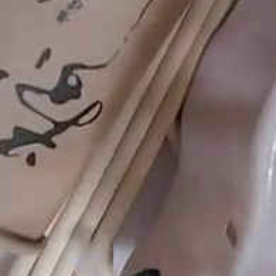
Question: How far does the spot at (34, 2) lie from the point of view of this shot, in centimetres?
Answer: Maybe 14.1 centimetres.

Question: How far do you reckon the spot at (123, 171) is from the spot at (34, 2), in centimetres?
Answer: Best guess: 7.8 centimetres.

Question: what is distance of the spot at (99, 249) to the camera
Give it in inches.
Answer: The spot at (99, 249) sits about 8.2 inches away.

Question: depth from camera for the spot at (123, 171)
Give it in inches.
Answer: Approximately 8.2 inches.

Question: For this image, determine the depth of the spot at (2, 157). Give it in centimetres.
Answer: Maybe 14.3 centimetres.

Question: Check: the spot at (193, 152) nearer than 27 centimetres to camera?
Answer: Yes

